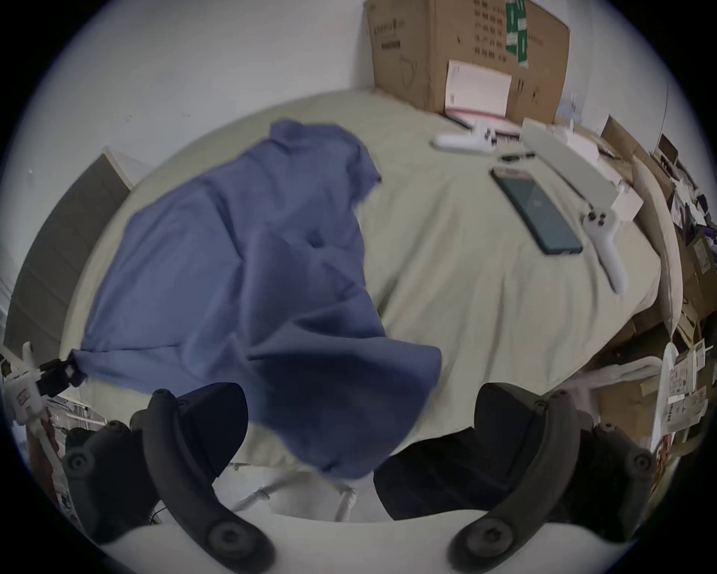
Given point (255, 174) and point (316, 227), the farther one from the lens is point (255, 174).
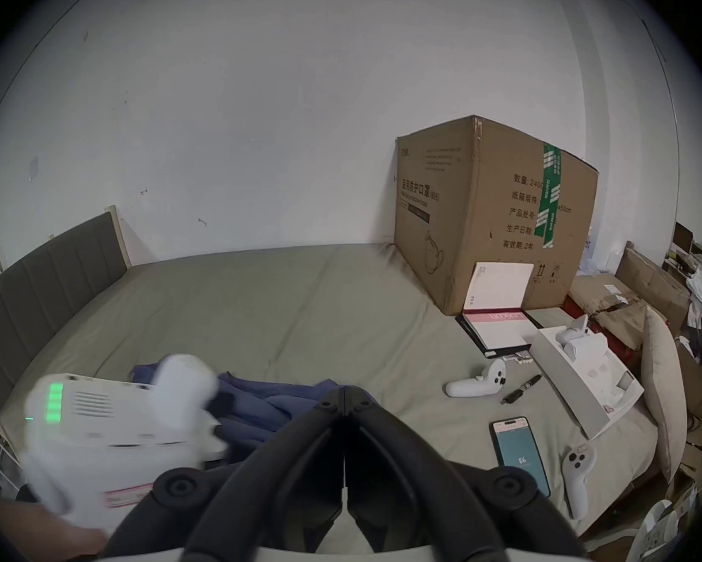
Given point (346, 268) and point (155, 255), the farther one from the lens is point (155, 255).
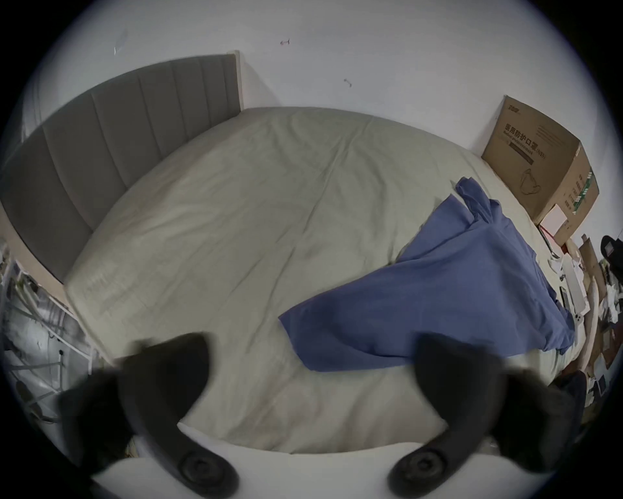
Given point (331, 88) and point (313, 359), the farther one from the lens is point (331, 88).
